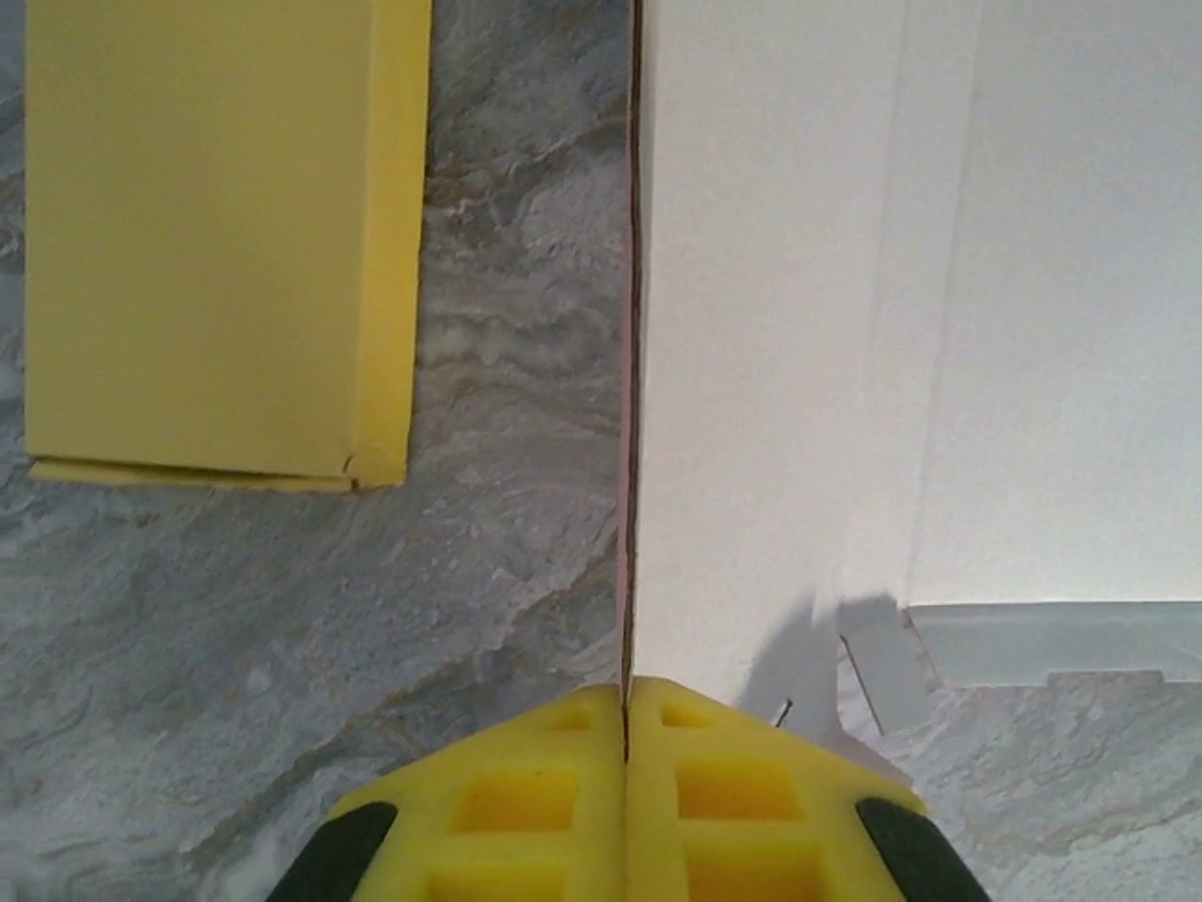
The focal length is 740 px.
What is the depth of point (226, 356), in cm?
25.8
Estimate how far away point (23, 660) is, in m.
0.319
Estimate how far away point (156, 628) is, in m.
0.308
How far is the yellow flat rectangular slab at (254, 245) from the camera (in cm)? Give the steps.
Actual size ≈ 14.2 cm
Edge pixels: (27, 244), (420, 246)
Size in pixels = sqrt((420 - 27)^2 + (246 - 244)^2) = 393 px
Distance = focal length * actual size / size in pixels = 740 * 14.2 / 393 = 26.7 cm
